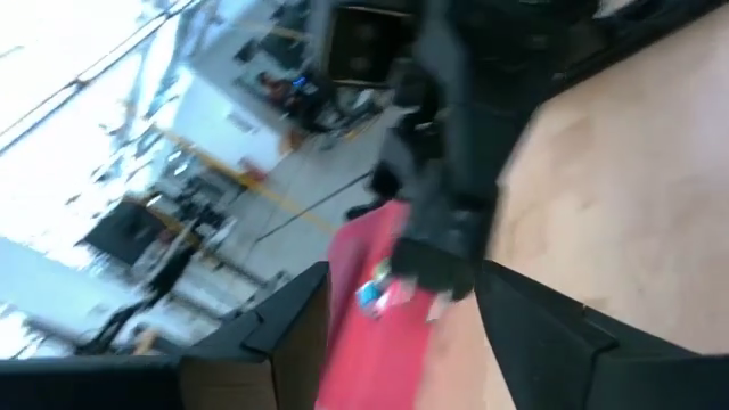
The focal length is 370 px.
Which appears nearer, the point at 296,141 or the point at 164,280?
the point at 164,280

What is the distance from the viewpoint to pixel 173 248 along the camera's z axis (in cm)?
221.5

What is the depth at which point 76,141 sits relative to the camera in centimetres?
349.0

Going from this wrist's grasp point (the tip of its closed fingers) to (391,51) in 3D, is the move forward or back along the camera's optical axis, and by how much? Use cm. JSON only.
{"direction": "forward", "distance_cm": 8.4}

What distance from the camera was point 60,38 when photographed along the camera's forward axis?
138.86 inches

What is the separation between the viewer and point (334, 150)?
189.20 inches

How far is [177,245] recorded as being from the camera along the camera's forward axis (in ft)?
7.317

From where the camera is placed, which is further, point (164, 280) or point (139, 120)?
point (139, 120)

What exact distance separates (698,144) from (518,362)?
0.995 ft

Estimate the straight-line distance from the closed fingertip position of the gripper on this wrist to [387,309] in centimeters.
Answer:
26.0

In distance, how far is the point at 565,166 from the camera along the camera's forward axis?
0.370 metres

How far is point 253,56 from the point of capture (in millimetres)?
4144

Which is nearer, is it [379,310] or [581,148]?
[581,148]

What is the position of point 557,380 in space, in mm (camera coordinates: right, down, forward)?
(35, 32, 68)

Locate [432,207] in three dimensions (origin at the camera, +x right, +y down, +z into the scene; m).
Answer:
(0.021, -0.001, 0.120)

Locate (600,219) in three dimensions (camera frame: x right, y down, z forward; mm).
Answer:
(194, 8, 304)

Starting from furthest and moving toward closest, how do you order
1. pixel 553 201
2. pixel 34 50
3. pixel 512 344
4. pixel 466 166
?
1. pixel 34 50
2. pixel 553 201
3. pixel 466 166
4. pixel 512 344

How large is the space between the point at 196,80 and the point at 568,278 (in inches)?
182.99

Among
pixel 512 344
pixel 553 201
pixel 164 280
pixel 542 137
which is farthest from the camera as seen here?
pixel 164 280

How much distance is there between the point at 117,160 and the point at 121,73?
926mm

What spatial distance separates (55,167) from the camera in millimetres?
3354

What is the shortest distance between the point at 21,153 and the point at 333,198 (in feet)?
9.282

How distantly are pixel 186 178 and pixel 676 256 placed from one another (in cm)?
428.4

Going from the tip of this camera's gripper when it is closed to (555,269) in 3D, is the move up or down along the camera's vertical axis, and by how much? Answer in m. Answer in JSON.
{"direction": "down", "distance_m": 0.031}

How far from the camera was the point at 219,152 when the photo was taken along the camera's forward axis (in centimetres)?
446.7

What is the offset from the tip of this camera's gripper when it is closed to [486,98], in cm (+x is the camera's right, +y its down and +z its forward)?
(3.1, -5.8, 1.8)
